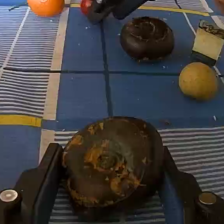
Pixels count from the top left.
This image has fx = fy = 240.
Quick check: width of the dark brown round fruit at (x=113, y=175)?
4.4 cm
Which one is less deep in the scene, the round yellow fruit at (x=199, y=80) or the dark brown round fruit at (x=113, y=175)?
the dark brown round fruit
